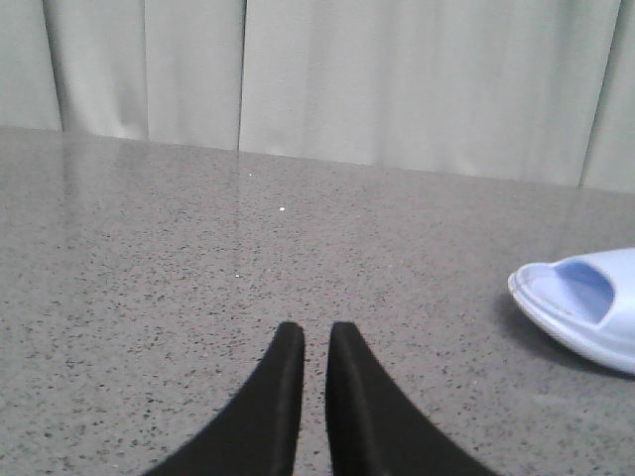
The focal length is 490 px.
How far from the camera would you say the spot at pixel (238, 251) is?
37 centimetres
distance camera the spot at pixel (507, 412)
24 centimetres
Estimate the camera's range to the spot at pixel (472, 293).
34 centimetres
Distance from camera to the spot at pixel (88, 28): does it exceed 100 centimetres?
No
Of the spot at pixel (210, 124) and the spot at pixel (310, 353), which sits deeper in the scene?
The spot at pixel (210, 124)
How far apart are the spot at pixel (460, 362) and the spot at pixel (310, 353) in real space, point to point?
8 centimetres
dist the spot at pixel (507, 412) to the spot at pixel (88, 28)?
59 centimetres
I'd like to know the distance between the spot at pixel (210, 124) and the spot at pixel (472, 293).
41 centimetres
